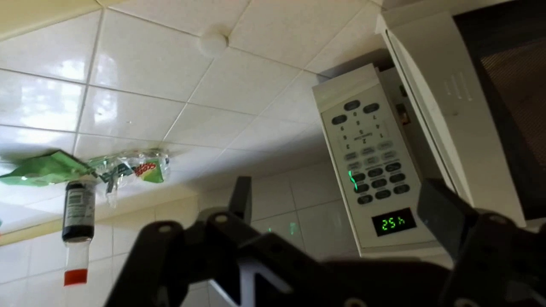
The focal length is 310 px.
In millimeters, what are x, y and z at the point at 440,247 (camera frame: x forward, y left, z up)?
(298, -157, -89)

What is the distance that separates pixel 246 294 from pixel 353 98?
317mm

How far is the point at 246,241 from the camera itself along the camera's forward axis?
0.317 ft

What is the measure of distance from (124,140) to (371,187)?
0.344 meters

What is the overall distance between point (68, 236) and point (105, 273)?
0.247 meters

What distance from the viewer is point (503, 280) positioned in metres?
0.079

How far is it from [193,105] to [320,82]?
17.1cm

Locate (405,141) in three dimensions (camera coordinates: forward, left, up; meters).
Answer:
(0.341, -0.142, 0.014)

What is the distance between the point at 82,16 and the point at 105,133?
20.1 cm

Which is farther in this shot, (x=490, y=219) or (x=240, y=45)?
(x=240, y=45)

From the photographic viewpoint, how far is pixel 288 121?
0.494 m

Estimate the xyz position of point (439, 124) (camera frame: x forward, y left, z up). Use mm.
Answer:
(242, -127, 23)

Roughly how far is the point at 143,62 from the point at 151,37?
0.117 feet

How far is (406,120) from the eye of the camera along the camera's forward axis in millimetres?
348

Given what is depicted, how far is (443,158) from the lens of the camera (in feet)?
0.810

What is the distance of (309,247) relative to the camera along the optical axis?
0.652m

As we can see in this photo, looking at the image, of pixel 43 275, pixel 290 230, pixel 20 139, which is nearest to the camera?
pixel 20 139

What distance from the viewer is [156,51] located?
31.0 cm

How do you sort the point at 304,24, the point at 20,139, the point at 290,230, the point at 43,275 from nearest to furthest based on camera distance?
the point at 304,24, the point at 20,139, the point at 290,230, the point at 43,275

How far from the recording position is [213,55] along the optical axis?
1.084 feet

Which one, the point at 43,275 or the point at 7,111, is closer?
the point at 7,111

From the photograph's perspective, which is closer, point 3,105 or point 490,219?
point 490,219

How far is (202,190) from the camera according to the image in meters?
0.722
